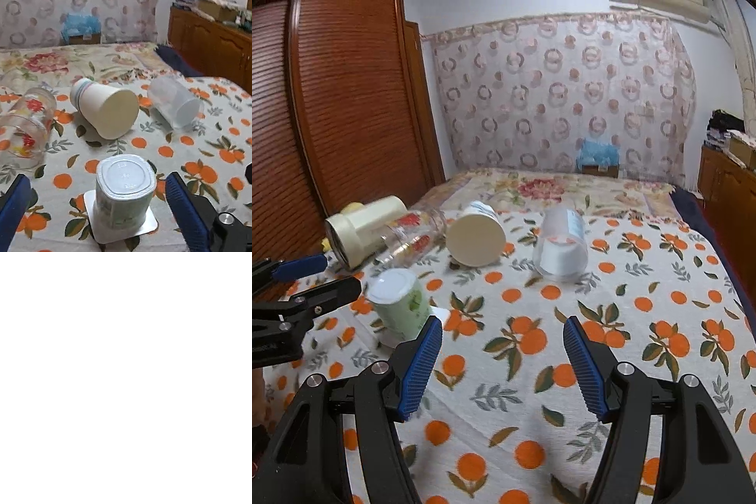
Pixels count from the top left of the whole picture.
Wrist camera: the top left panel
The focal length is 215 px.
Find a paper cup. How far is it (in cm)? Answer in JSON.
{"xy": [105, 108], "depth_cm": 25.5}
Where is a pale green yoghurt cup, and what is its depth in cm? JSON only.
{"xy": [125, 193], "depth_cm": 15.2}
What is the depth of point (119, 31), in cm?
208.3
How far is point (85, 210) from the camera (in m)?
0.202
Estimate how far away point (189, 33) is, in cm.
185.5
